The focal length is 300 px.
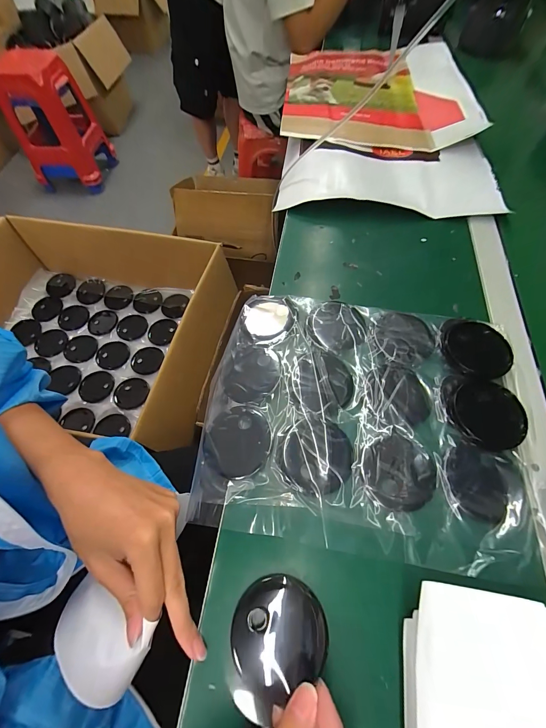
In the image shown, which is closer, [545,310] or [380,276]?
[380,276]

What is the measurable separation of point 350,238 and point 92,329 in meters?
0.667

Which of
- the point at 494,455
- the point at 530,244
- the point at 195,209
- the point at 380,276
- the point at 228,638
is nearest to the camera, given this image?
the point at 228,638

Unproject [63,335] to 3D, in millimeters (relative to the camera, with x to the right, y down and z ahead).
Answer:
(-535, -71, 753)

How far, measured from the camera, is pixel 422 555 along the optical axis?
0.883 ft

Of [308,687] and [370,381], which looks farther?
[370,381]

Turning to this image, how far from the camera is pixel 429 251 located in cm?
46.1

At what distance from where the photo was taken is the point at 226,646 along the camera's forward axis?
23.5 centimetres

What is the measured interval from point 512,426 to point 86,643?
1.498 ft

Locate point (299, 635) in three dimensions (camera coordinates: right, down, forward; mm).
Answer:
(23, 238, 253)

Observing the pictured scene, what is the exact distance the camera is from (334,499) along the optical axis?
0.934 ft

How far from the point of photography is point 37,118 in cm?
169.8

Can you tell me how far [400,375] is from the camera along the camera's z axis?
13.66 inches

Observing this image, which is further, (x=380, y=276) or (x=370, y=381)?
(x=380, y=276)

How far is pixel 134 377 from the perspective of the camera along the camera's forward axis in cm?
68.9

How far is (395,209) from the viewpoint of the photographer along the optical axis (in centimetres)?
49.7

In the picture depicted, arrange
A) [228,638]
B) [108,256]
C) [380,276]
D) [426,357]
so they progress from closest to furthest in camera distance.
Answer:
[228,638], [426,357], [380,276], [108,256]

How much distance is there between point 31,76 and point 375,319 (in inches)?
94.56

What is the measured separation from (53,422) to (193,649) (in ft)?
0.862

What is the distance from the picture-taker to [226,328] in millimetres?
664

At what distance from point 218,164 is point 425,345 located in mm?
1813

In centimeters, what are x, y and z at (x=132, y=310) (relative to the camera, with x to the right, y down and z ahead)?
(-37.4, -14.1, 78.7)

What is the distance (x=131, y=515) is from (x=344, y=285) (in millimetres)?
372
